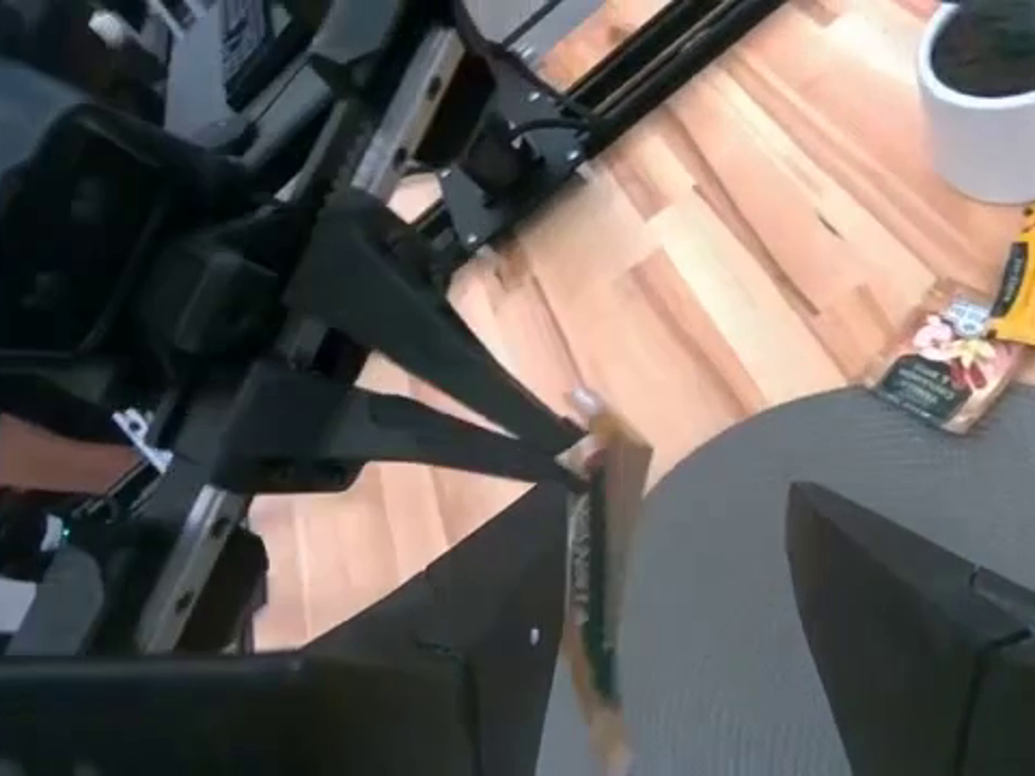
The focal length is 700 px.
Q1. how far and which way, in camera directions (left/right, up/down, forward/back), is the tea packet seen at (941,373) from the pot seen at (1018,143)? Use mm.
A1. left by 33; down by 112; forward by 13

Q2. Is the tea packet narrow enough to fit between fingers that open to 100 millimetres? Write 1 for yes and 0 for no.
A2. 1

